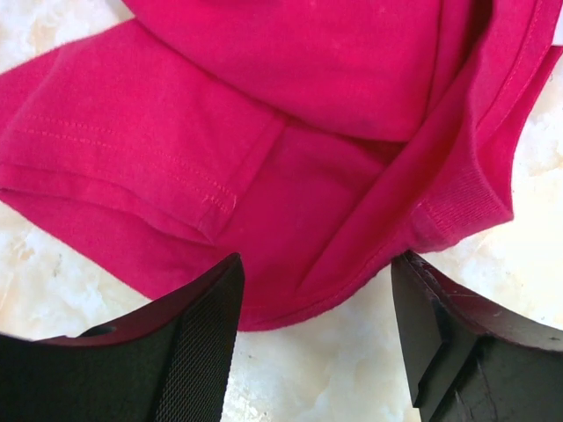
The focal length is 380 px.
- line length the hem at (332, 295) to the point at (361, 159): 60 mm
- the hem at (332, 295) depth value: 147 mm
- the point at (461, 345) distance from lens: 76 mm
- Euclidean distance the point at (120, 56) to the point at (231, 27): 56 mm
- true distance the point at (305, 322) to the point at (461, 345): 101 mm
